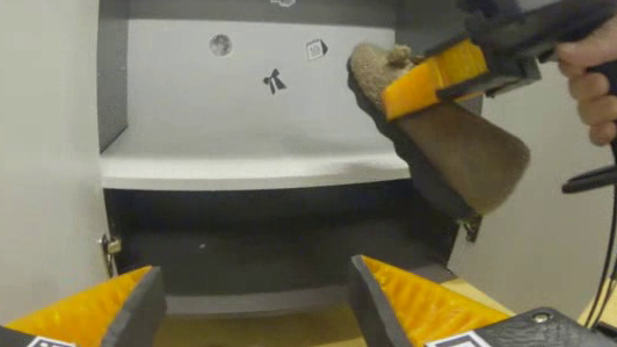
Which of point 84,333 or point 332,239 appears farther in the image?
point 332,239

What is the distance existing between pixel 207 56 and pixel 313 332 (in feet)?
1.674

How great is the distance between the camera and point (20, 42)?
0.151m

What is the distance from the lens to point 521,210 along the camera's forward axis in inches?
15.89

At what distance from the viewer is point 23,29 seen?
15.2cm

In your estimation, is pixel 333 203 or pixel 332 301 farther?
pixel 333 203

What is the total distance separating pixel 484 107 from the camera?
0.446 meters

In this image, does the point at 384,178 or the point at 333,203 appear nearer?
the point at 384,178

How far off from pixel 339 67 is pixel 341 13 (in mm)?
106

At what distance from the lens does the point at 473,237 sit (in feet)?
1.579

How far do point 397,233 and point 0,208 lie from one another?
56.4 centimetres

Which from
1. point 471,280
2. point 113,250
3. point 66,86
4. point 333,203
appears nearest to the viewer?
point 66,86

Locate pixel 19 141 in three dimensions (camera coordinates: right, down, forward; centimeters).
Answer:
(-16.5, -1.0, 16.7)

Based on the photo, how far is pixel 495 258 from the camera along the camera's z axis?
44.1 centimetres

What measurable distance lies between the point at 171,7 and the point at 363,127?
1.273 feet

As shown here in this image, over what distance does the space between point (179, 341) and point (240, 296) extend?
144 millimetres

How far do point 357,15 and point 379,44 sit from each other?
0.234ft

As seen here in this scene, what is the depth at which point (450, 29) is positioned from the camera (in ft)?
1.563

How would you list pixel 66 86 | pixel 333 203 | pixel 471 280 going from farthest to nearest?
1. pixel 333 203
2. pixel 471 280
3. pixel 66 86

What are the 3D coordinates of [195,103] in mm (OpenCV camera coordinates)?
(-176, -120, 546)

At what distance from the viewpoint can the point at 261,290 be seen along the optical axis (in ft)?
1.493

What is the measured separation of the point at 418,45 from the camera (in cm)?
55.4

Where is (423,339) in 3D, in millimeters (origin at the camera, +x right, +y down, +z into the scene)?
(35, 57, 95)
